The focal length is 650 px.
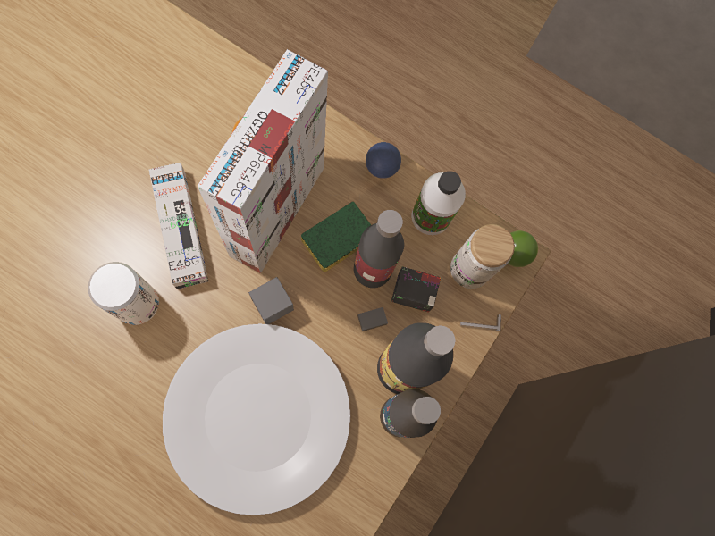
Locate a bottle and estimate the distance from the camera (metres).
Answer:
[379, 250], 0.837 metres

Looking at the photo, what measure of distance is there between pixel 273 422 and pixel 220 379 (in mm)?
99

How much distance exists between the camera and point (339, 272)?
3.276 ft

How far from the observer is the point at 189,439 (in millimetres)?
910

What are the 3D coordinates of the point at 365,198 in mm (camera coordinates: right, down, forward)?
(12, -111, 1032)

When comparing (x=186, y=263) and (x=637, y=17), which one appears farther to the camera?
(x=637, y=17)

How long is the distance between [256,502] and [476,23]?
1819 mm

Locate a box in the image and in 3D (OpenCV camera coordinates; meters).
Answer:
(178, 226), at (-0.267, -0.062, 0.962)

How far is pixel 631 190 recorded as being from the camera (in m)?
2.073

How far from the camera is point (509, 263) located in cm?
99.4

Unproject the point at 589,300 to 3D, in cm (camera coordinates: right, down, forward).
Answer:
(70.7, 9.9, 197.1)

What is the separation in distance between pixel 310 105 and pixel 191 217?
11.88 inches

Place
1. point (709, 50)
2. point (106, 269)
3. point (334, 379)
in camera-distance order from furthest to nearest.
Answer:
1. point (709, 50)
2. point (334, 379)
3. point (106, 269)

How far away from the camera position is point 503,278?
1.015m

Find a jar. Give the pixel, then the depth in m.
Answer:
(482, 256), 0.874 m

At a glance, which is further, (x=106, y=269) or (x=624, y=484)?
(x=624, y=484)

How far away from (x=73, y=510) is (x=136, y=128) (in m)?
0.578

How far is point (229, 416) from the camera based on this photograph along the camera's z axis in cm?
93.0

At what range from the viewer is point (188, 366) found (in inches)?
36.54

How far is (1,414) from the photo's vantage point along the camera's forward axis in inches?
35.93
